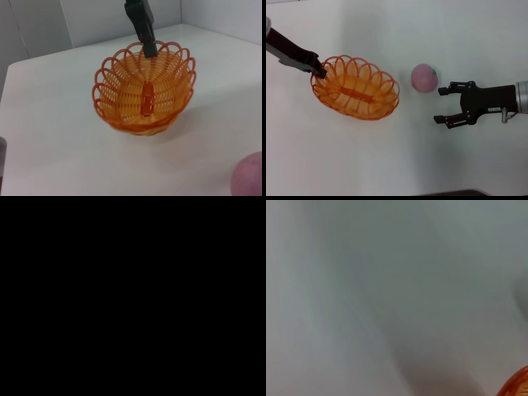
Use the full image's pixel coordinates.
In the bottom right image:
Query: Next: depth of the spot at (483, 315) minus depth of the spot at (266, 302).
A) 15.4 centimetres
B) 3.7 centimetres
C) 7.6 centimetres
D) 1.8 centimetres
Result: C
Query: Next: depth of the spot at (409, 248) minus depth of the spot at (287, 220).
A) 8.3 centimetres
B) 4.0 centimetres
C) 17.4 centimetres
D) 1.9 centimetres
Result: B
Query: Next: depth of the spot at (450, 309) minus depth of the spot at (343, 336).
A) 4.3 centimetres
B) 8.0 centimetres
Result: A
